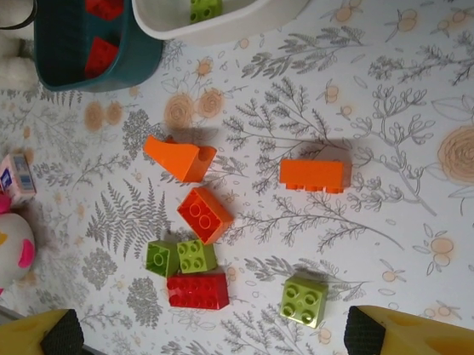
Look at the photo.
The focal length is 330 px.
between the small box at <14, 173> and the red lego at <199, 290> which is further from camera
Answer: small box
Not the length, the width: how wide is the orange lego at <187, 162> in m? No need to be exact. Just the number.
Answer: 0.03
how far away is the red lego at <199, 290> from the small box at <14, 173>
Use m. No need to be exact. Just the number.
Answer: 0.38
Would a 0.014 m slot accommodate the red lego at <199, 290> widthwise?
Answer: no
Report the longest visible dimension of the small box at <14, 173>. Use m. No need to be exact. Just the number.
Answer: 0.08
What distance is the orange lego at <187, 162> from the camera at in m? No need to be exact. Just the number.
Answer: 0.32
